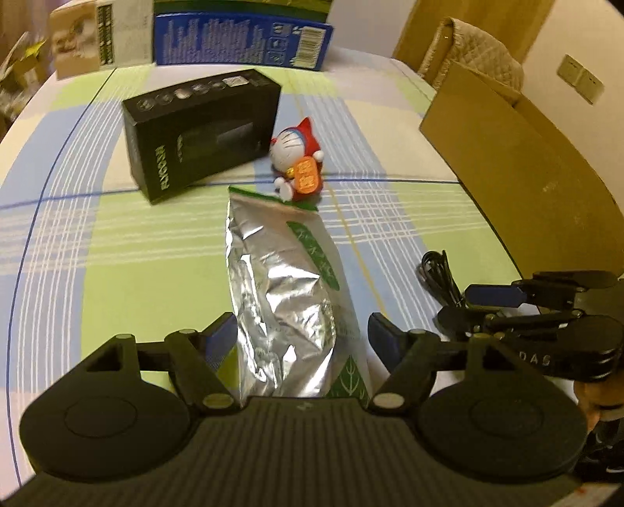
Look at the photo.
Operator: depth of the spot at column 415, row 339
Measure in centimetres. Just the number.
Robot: 9.6
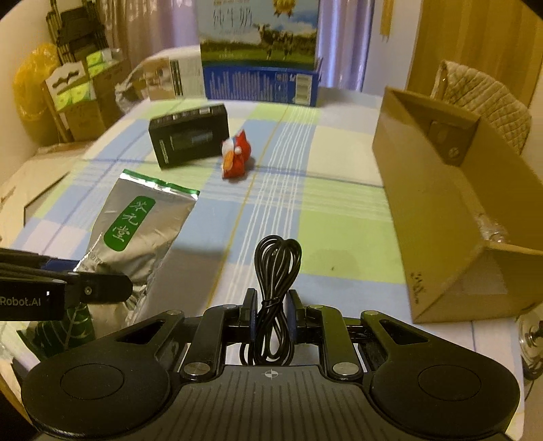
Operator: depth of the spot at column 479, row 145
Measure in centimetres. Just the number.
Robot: 33.6
